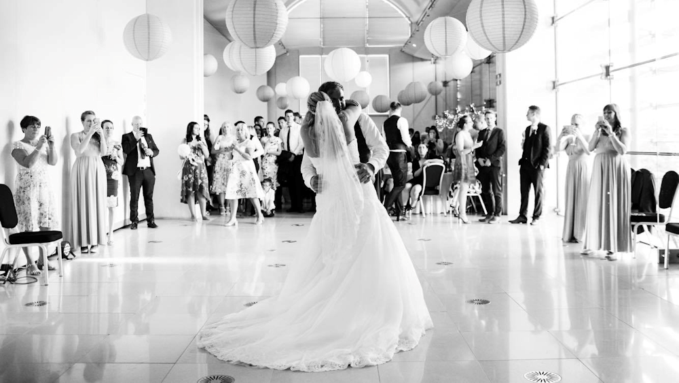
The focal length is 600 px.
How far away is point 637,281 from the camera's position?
4922mm

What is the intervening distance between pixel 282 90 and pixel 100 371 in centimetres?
1328

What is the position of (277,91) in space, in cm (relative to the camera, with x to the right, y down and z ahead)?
(-164, -264, 1580)

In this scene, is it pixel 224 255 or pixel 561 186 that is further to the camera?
pixel 561 186

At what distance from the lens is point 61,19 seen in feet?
21.9

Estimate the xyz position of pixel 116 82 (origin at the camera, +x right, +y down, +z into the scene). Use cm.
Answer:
(-314, -153, 840)

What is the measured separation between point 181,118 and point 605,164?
662cm

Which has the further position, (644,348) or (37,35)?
(37,35)

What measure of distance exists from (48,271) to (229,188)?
11.8ft

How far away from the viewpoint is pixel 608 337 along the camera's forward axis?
3.42m

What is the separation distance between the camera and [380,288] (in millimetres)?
3316

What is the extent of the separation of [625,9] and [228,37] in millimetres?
10193

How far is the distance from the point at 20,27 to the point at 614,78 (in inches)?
289

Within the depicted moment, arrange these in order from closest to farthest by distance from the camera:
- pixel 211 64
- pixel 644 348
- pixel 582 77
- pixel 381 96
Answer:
pixel 644 348, pixel 582 77, pixel 211 64, pixel 381 96

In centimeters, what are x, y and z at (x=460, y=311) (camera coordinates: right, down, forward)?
(81, 81, 403)

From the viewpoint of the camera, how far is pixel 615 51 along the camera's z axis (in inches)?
326

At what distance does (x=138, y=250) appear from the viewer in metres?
6.74

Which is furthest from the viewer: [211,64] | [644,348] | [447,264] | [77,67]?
[211,64]

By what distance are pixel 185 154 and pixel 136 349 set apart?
6159 millimetres

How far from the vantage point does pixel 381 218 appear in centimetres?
347

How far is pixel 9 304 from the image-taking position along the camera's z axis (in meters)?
4.35

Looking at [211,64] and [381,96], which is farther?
[381,96]

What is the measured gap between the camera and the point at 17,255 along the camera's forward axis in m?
5.23
